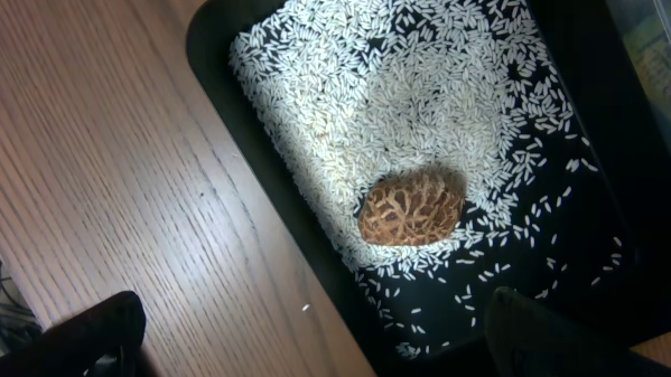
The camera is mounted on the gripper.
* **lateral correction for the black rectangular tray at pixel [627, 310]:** Right
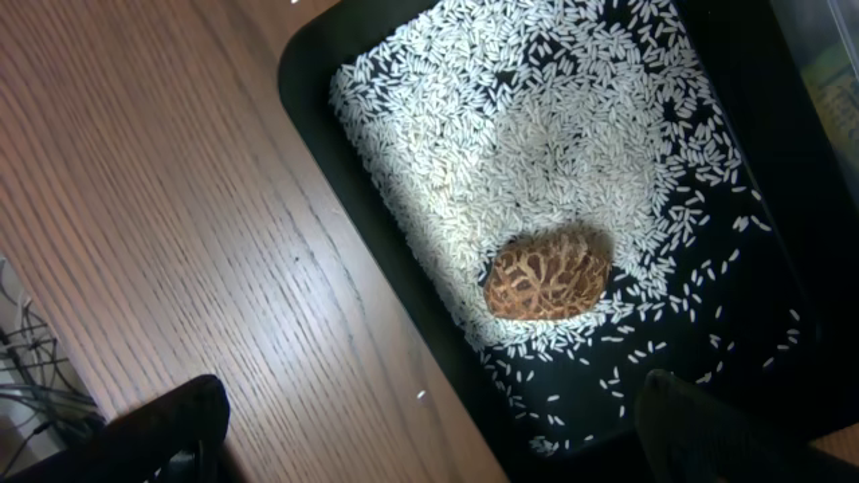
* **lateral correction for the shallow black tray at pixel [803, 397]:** Right
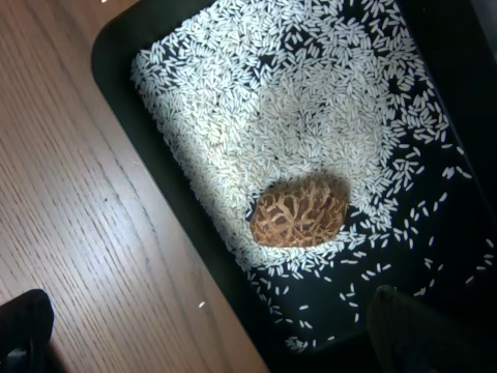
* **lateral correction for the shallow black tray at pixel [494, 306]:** Right
